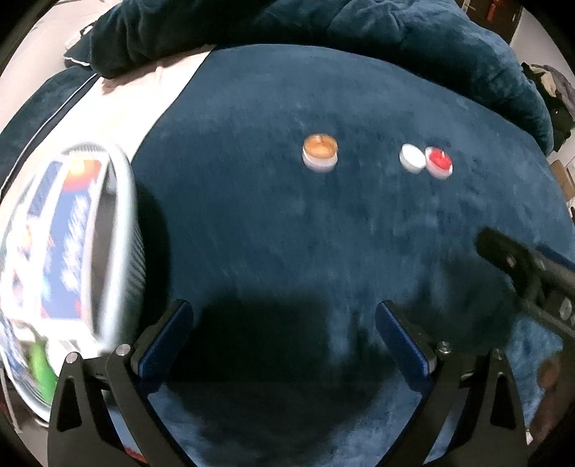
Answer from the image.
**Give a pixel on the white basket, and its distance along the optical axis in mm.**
x=119, y=251, 84 mm

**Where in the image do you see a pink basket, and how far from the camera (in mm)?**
can't see any pink basket

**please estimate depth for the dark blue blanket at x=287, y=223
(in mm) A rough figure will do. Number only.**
160

